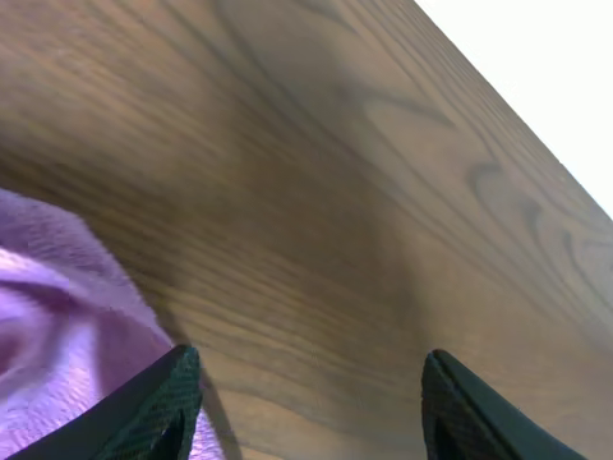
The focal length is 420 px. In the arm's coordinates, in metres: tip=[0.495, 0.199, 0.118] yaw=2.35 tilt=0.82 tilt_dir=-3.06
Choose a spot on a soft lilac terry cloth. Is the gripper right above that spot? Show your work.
Soft lilac terry cloth: pixel (35, 332)
Where the gripper would land: (164, 336)
Offset right in the picture ≈ -0.052 m
Offset up in the picture ≈ 0.004 m
Picture right, in the arm's axes = (cos(yaw), sin(yaw)) = (cos(2.35), sin(2.35)) = (-0.703, 0.711)
Picture up, in the arm's axes = (-sin(yaw), cos(yaw)) = (-0.711, -0.703)
Move = offset right × picture right + offset up × picture up = -0.052 × (-0.703, 0.711) + 0.004 × (-0.711, -0.703) = (0.034, -0.040) m
Goal = tip + move = (0.495, 0.199) + (0.034, -0.040) = (0.529, 0.159) m
Length of the move = √(0.034² + (-0.040)²) = 0.052 m
Lined up (within 0.02 m)? 0.052 ≥ 0.02, so no
